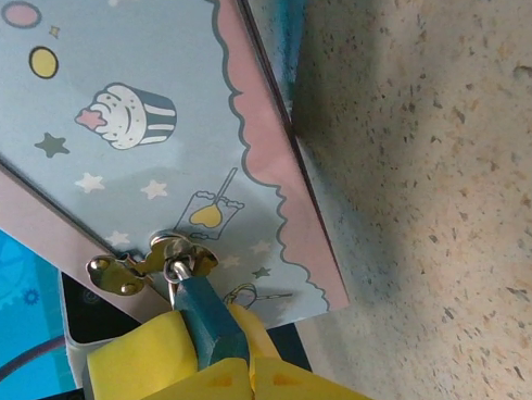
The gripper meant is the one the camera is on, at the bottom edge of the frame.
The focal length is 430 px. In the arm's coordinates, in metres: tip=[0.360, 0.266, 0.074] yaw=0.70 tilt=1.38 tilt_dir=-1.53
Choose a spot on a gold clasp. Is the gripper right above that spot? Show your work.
Gold clasp: at (143, 264)
Where the gripper would land: (523, 287)
Gap right in the image ≈ -0.037 m
Gap up in the image ≈ -0.024 m (as if seen from straight overhead; perspective puts the point's pixel above the landing spot)
Image right, in the arm's axes = (cos(yaw), sin(yaw)) = (cos(0.70), sin(0.70)) = (0.765, 0.644)
Image up, in the arm's axes = (-sin(yaw), cos(yaw)) = (-0.644, 0.765)
Move = gap right × image right + gap up × image up = -0.037 × (0.765, 0.644) + (-0.024) × (-0.644, 0.765) = (-0.013, -0.042) m
New position = tip + move = (0.360, 0.266) + (-0.013, -0.042) = (0.347, 0.224) m
Length of the move = √((-0.013)² + (-0.042)²) = 0.044 m
Lined up (within 0.02 m)? 0.044 ≥ 0.02, so no
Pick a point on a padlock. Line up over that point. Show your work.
Padlock: at (206, 316)
Where the gripper would land: (523, 287)
Gap right in the image ≈ -0.017 m
Gap up in the image ≈ -0.006 m
Image right, in the arm's axes = (cos(yaw), sin(yaw)) = (cos(0.70), sin(0.70)) = (0.765, 0.644)
Image up, in the arm's axes = (-sin(yaw), cos(yaw)) = (-0.644, 0.765)
Move = gap right × image right + gap up × image up = -0.017 × (0.765, 0.644) + (-0.006) × (-0.644, 0.765) = (-0.009, -0.016) m
New position = tip + move = (0.360, 0.266) + (-0.009, -0.016) = (0.351, 0.250) m
Length of the move = √((-0.009)² + (-0.016)²) = 0.018 m
Lined up to begin with (within 0.02 m)? 0.018 < 0.02, so yes
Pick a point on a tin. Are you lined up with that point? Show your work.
Tin: at (62, 77)
Where the gripper would land: (523, 287)
Gap right in the image ≈ -0.067 m
Gap up in the image ≈ 0.026 m
Image right, in the arm's axes = (cos(yaw), sin(yaw)) = (cos(0.70), sin(0.70)) = (0.765, 0.644)
Image up, in the arm's axes = (-sin(yaw), cos(yaw)) = (-0.644, 0.765)
Move = gap right × image right + gap up × image up = -0.067 × (0.765, 0.644) + 0.026 × (-0.644, 0.765) = (-0.068, -0.023) m
New position = tip + move = (0.360, 0.266) + (-0.068, -0.023) = (0.292, 0.243) m
Length of the move = √((-0.068)² + (-0.023)²) = 0.072 m
Lined up (within 0.02 m)? 0.072 ≥ 0.02, so no
